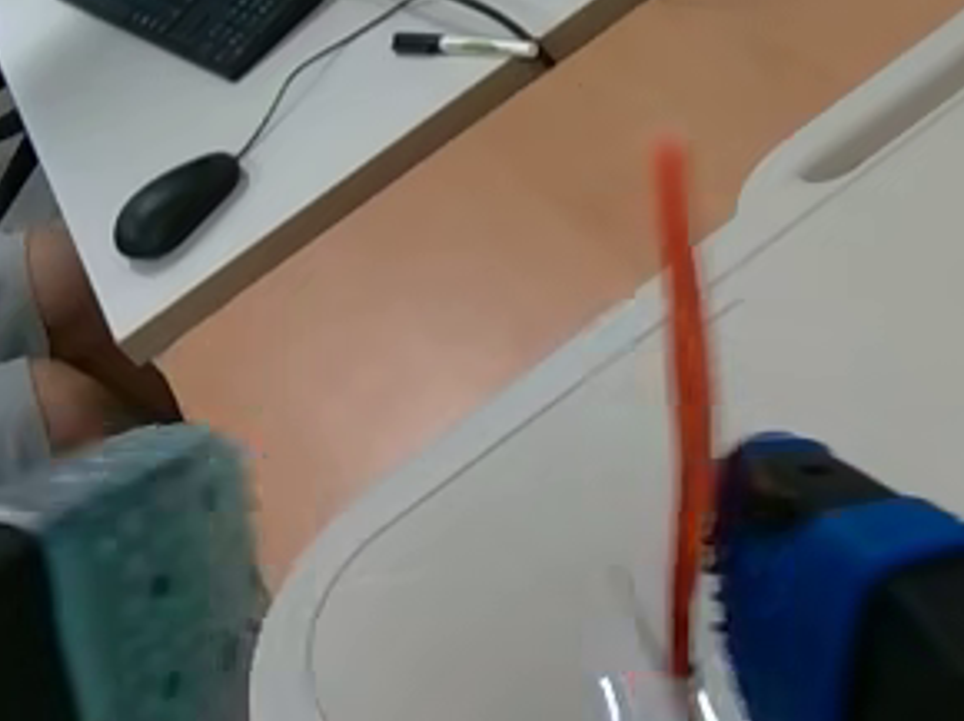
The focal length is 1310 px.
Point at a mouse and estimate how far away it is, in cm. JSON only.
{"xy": [177, 201], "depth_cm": 91.2}
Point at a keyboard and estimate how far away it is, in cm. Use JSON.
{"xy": [217, 8], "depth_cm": 108.4}
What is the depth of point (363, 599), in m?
0.36
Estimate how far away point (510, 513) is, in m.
0.36
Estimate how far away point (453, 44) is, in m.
0.93
